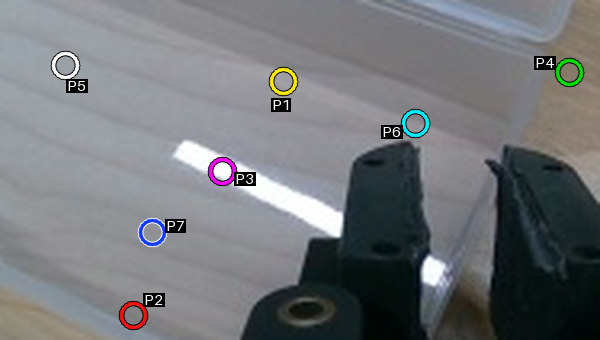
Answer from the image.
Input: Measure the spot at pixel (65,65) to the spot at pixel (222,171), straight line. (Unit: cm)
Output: 4.3 cm.
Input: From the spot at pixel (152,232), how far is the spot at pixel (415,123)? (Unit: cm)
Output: 5.2 cm.
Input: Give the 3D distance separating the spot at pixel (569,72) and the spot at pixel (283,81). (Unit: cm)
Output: 5.8 cm.
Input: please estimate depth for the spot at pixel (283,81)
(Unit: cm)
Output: 14.1 cm.
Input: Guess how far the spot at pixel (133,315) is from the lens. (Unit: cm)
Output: 11.9 cm.
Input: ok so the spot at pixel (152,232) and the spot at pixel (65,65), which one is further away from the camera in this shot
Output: The spot at pixel (65,65).
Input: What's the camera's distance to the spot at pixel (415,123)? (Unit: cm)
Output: 13.3 cm.
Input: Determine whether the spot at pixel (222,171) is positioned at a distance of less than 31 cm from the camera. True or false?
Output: True.
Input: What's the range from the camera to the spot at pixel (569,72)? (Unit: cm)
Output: 13.6 cm.
